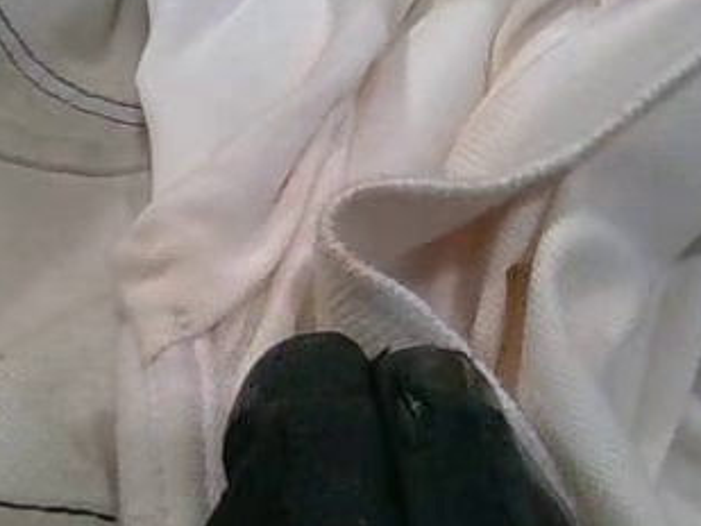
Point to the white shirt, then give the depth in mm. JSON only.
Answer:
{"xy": [513, 64], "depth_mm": 132}

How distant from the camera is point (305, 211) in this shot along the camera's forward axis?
13.0 cm

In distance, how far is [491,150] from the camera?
4.63 inches

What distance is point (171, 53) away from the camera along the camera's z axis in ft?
0.585

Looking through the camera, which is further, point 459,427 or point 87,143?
point 87,143

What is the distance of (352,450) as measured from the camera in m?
0.074

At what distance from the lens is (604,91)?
116mm

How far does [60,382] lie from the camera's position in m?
0.114

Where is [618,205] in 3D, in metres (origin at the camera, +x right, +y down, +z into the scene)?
(0.032, -0.007, 0.114)

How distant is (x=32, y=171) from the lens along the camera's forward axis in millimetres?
171

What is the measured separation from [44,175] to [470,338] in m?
0.097

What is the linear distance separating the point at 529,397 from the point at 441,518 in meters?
0.037

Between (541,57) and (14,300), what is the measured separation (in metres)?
0.088

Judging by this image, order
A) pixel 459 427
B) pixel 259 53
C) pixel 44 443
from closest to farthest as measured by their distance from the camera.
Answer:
pixel 459 427 < pixel 44 443 < pixel 259 53

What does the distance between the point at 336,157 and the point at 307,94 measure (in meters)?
0.015

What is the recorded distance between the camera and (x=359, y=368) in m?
0.090

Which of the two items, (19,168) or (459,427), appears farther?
(19,168)

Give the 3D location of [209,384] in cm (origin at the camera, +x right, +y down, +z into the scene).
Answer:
(-1.7, 1.5, 10.9)
